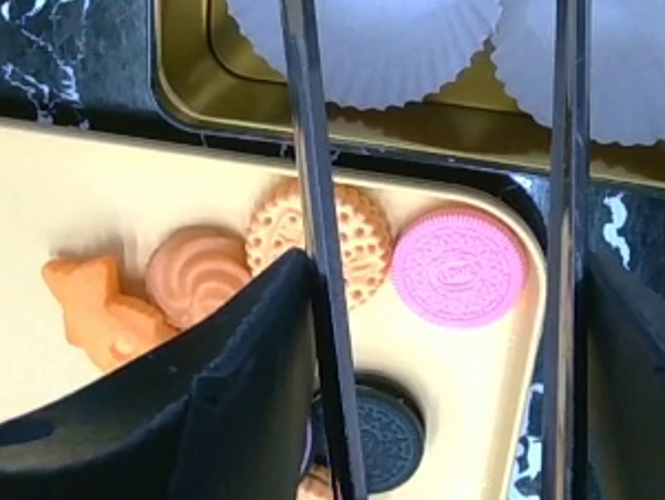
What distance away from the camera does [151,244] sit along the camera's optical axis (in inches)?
12.27

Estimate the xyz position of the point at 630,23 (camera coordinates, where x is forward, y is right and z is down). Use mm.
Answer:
(224, 81, -62)

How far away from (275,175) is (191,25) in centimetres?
6.5

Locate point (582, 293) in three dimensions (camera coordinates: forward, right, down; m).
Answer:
(0.137, 0.040, 0.007)

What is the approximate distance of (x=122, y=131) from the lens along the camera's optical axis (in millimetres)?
296

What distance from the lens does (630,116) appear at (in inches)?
9.17

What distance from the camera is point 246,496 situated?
0.104 m

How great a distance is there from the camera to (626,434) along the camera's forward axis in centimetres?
10.6

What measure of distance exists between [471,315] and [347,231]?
5.1 cm

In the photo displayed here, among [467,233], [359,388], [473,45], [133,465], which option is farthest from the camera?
[359,388]

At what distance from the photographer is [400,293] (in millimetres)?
294

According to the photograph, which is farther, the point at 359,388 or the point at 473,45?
the point at 359,388

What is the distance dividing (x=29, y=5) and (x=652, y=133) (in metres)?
0.197

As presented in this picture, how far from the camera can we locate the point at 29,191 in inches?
12.23

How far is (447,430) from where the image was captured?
326 mm

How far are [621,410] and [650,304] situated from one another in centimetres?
1.4

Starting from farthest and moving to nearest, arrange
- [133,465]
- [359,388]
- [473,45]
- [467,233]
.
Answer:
[359,388], [467,233], [473,45], [133,465]

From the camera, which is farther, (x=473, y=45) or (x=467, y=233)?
(x=467, y=233)

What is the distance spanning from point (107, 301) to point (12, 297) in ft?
0.151

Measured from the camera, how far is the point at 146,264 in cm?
31.1

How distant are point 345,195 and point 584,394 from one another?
5.77 inches

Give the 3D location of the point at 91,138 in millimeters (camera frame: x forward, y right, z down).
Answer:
(288, -76, -36)
